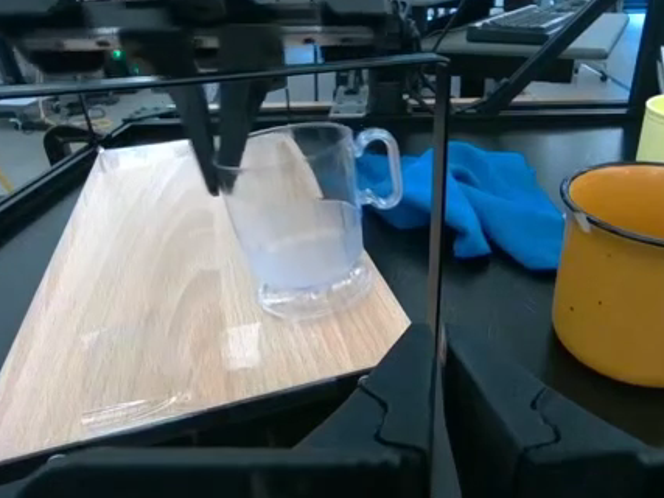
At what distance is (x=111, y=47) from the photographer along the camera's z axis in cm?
26.3

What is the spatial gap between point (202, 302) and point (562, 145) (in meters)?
0.512

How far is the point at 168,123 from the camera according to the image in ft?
2.550

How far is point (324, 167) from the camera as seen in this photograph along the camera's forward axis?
0.263m

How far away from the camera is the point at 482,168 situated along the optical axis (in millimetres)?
497

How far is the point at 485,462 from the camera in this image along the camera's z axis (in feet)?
0.232

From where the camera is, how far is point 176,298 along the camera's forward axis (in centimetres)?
31.4

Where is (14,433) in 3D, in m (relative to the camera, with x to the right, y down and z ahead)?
(-0.137, 0.081, 0.234)

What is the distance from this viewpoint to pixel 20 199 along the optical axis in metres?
0.548

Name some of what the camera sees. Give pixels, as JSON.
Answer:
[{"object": "small clear glass cup", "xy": [302, 234]}]

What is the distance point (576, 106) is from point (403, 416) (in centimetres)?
80.8

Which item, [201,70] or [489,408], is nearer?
[489,408]

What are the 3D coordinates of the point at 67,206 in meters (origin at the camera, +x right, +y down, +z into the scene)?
(-0.276, -0.045, 0.567)

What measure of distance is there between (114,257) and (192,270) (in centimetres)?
6.3

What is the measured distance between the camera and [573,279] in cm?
27.5

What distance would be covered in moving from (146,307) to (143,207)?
0.499ft

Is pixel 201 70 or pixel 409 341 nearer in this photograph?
pixel 409 341

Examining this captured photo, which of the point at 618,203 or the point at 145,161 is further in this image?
the point at 145,161
